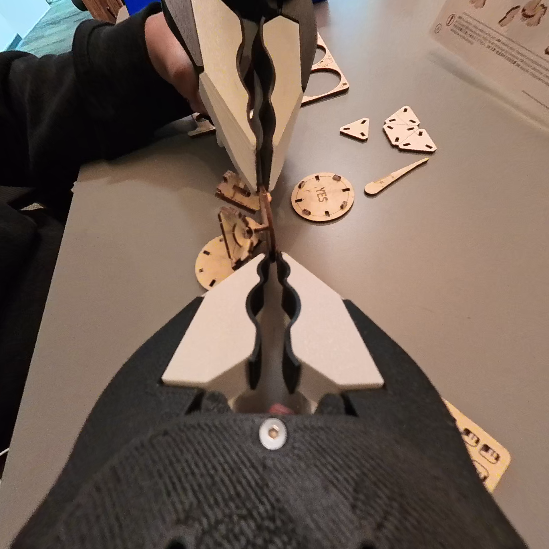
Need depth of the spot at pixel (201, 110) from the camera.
Roughly 0.199 m from the viewpoint.
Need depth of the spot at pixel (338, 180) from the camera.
Roughly 0.201 m from the viewpoint.
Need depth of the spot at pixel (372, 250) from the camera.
Roughly 0.172 m from the viewpoint.
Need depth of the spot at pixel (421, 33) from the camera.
Roughly 0.269 m from the viewpoint.
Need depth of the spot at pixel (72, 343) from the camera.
Roughly 0.185 m from the viewpoint.
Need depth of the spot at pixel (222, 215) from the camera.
Roughly 0.150 m from the viewpoint.
